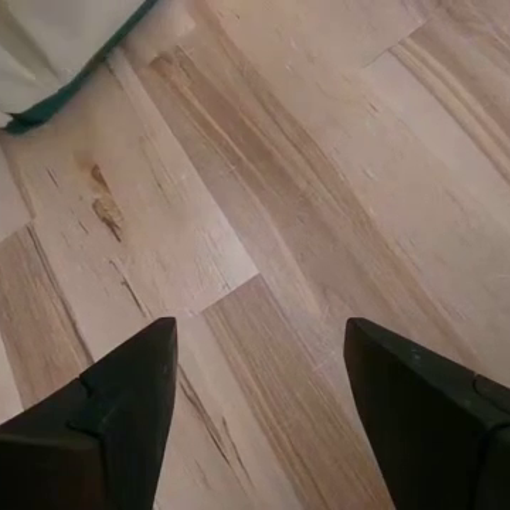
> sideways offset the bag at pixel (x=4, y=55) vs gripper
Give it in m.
0.123 m to the left
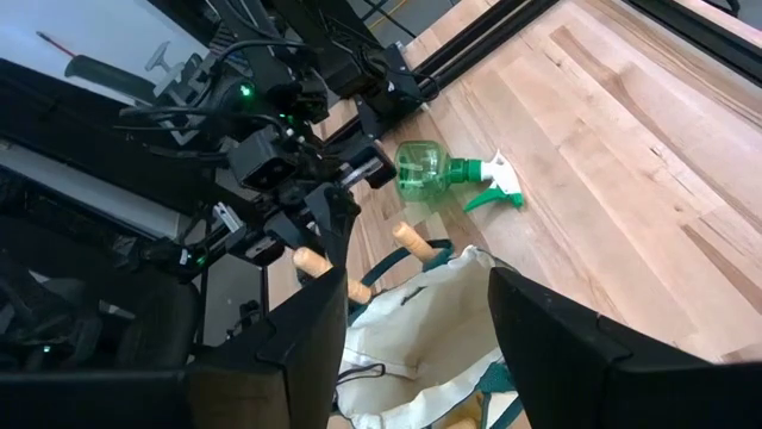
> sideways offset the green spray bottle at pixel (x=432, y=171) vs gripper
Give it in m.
0.048 m to the right
